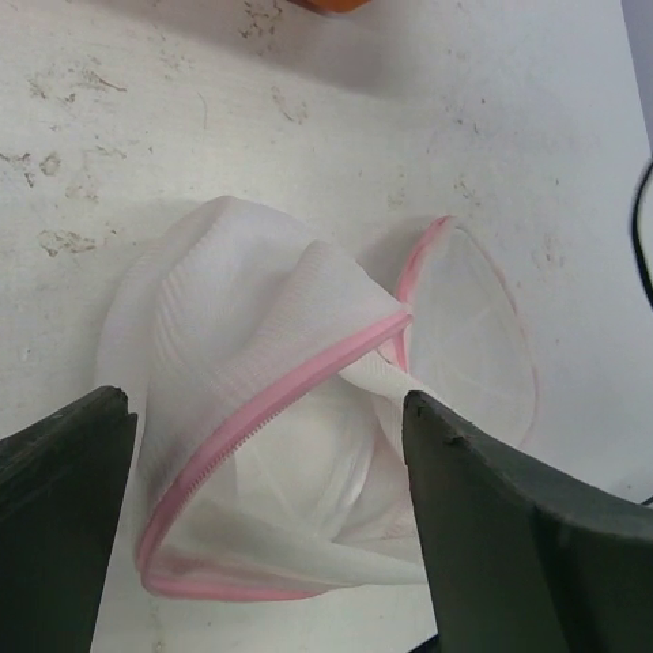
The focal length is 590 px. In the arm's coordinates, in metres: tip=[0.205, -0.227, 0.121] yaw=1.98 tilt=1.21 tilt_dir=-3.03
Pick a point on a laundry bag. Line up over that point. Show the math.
Laundry bag: pixel (256, 332)
Spot straight below the gripper: (263, 400)
Error right in the picture: about -0.004 m
Error up in the picture: about 0.017 m
Picture right, in the arm's axes = (cos(yaw), sin(yaw)) = (cos(1.98), sin(1.98)) = (-0.398, 0.917)
Picture up, in the arm's axes = (-sin(yaw), cos(yaw)) = (-0.917, -0.398)
Move = error right * picture right + error up * picture up = -0.004 * (-0.398, 0.917) + 0.017 * (-0.917, -0.398) = (-0.014, -0.010) m
Target = tip + move = (0.205, -0.227) + (-0.014, -0.010) = (0.191, -0.237) m
Distance to move = sqrt((-0.014)^2 + (-0.010)^2) = 0.017 m
Lined up already (within 0.02 m)? 0.017 < 0.02, so yes
